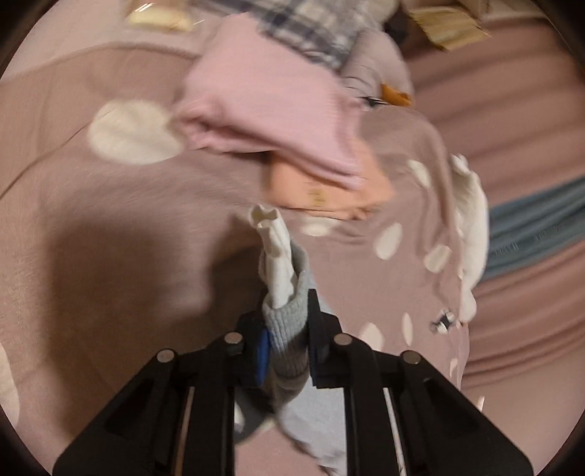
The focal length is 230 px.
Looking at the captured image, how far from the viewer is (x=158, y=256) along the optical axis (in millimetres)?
107

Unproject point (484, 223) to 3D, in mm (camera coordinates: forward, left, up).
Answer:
(451, -529, 46)

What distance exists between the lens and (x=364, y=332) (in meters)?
0.249

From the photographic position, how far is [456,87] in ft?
2.481

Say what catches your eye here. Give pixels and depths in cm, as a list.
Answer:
- ribbed sleeve cuff (289, 322): 8.3 cm

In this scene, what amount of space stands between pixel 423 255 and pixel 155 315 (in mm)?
459

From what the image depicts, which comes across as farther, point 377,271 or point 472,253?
point 472,253

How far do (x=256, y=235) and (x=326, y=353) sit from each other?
0.359 ft

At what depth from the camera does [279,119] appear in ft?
0.499

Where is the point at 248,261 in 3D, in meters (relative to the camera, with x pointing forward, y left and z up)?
(0.152, 0.031, -0.015)

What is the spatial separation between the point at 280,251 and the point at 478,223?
62.4cm

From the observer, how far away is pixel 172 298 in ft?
0.351

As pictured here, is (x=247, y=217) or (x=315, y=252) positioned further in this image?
(x=315, y=252)

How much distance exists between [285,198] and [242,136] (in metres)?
0.062

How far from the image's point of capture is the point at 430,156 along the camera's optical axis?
0.366m

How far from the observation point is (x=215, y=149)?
0.146 m

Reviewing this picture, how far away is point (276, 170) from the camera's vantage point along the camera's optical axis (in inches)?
6.89

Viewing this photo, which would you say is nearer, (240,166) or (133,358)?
(133,358)
